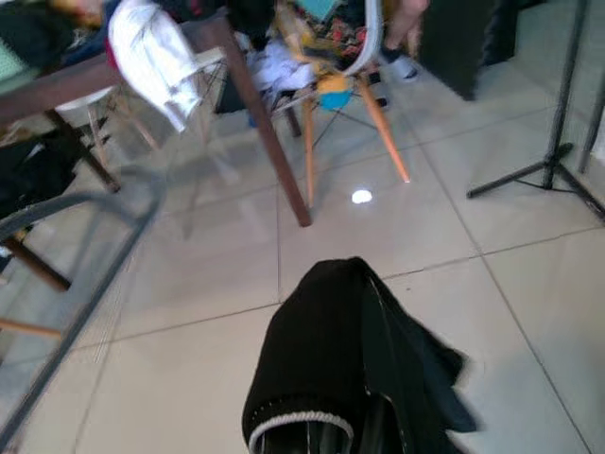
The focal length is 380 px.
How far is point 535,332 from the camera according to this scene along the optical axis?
0.893 m

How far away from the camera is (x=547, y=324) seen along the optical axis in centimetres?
89.5

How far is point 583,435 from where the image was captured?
0.744m

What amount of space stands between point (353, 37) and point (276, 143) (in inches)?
13.90

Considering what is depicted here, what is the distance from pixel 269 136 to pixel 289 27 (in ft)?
0.961

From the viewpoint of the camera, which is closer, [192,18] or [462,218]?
[192,18]

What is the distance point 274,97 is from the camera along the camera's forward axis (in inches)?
43.93

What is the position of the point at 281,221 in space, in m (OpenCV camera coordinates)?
(-0.081, -0.010, 1.454)

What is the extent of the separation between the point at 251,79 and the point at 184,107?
189 mm

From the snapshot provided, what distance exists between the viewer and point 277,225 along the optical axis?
144.4cm

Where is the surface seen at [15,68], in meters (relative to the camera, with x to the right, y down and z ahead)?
(-0.837, -0.456, 1.104)

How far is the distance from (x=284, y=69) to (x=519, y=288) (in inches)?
34.04

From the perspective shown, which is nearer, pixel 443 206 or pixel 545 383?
pixel 545 383

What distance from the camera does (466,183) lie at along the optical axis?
50.61 inches

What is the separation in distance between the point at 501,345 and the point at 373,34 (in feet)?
2.810

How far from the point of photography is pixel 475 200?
4.006 feet

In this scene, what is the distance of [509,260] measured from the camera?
1.038m

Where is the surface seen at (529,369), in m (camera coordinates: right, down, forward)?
(0.508, 0.323, 0.846)

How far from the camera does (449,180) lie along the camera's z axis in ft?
4.347

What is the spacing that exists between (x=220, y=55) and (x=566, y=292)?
1042 millimetres

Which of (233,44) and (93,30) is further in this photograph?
(93,30)
